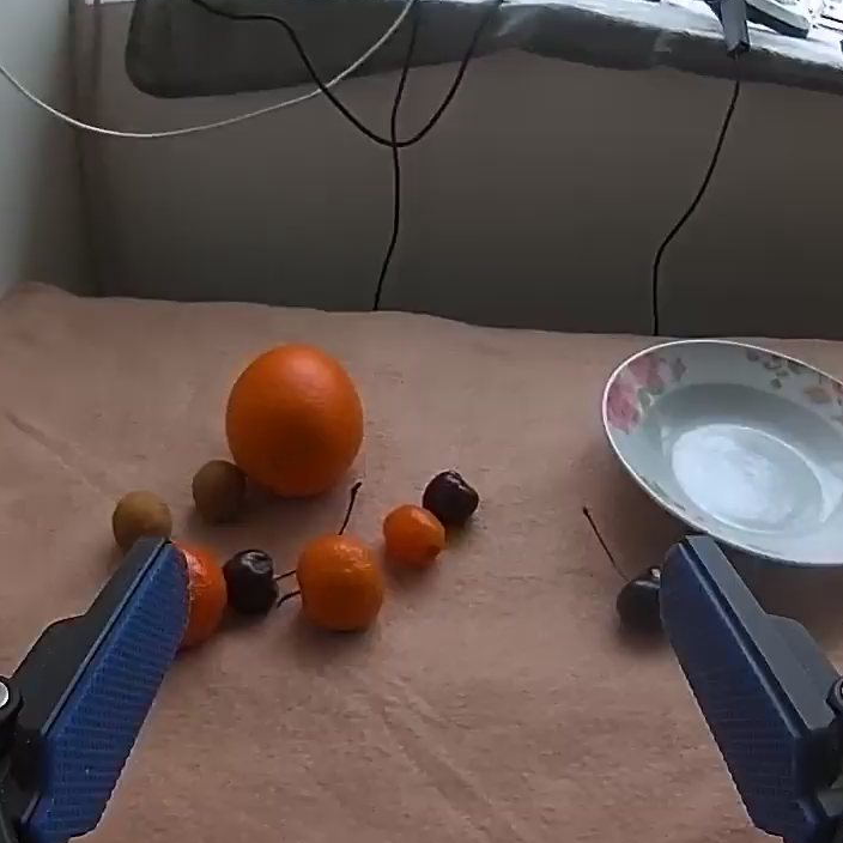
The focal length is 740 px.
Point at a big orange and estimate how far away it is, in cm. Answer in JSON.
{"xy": [296, 420], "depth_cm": 31.4}
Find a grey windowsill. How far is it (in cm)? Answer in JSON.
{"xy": [183, 53], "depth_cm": 52.2}
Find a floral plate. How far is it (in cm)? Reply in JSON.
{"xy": [754, 448], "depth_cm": 38.2}
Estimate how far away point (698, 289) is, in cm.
62.5
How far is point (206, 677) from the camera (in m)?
0.246
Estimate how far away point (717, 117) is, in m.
0.550
